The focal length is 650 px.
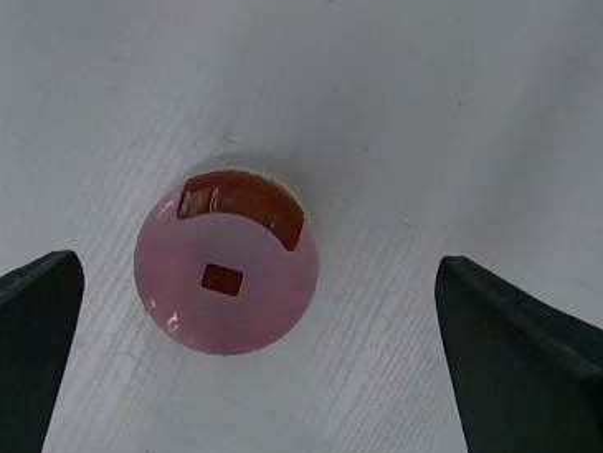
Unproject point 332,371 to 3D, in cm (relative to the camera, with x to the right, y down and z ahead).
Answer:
(1.3, 5.9, 27.0)

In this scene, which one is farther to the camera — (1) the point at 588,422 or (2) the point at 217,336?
(2) the point at 217,336

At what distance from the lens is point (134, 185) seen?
260 mm

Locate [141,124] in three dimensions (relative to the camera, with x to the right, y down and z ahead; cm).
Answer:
(-6.5, -4.1, 25.9)

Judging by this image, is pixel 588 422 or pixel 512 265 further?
pixel 512 265

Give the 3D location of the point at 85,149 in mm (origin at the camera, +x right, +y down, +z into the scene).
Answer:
(-88, -31, 258)

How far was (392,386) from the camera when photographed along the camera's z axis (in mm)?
272

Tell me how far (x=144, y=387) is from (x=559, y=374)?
0.211 metres

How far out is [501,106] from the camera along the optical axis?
0.879 ft

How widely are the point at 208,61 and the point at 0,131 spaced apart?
3.50 inches

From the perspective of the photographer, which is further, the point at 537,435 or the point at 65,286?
the point at 65,286

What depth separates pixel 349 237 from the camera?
267 mm

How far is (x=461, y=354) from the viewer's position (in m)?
0.131

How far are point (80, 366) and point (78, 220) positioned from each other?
0.059 metres

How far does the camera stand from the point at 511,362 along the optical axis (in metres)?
0.102

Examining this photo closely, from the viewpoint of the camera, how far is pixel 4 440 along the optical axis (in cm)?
11.3

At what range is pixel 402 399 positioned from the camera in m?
0.273

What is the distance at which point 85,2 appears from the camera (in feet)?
0.834

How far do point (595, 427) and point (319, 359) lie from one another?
199 millimetres

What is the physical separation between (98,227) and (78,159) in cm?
2.9

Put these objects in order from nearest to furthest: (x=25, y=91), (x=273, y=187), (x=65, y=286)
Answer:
(x=65, y=286), (x=273, y=187), (x=25, y=91)

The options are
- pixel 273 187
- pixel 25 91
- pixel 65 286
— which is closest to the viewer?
pixel 65 286
